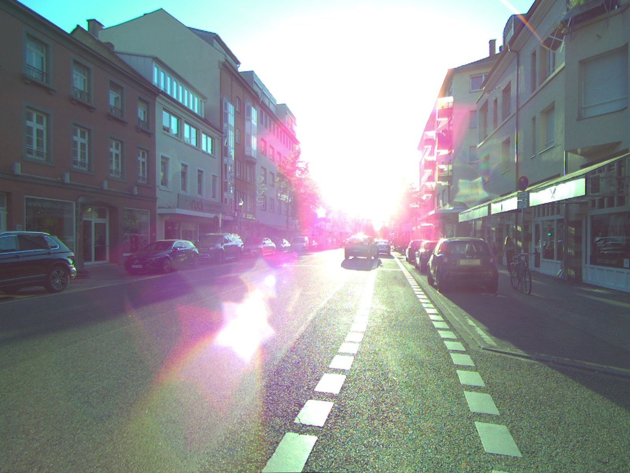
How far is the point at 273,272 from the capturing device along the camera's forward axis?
14443 millimetres

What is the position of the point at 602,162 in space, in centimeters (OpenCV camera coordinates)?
(871, -214, 1199)

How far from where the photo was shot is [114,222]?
787 inches

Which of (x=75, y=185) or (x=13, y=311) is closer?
(x=13, y=311)

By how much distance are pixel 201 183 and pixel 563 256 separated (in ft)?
79.2

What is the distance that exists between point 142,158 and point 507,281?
20.0 meters

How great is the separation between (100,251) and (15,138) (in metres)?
9.02

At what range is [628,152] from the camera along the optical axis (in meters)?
10.3

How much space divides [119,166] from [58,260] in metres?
10.7

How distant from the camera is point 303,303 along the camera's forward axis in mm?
8611

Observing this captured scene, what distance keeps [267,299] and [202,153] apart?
77.5 ft

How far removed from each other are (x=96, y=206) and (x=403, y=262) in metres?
16.8

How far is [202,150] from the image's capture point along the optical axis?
1174 inches

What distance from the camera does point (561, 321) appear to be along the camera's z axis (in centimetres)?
715

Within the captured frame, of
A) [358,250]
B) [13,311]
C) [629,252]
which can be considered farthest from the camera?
[358,250]

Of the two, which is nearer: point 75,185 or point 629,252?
point 629,252

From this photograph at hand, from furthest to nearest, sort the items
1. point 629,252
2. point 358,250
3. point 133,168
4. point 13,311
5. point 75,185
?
1. point 358,250
2. point 133,168
3. point 75,185
4. point 629,252
5. point 13,311

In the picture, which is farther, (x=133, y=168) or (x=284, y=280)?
(x=133, y=168)

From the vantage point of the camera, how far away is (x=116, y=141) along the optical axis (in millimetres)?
20391

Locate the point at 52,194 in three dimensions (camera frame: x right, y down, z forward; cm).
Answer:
(-1111, -168, 1612)

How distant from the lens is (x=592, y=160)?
487 inches

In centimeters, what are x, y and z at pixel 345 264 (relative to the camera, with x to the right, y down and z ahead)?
(148, 131, 1914)

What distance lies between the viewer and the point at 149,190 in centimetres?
2293
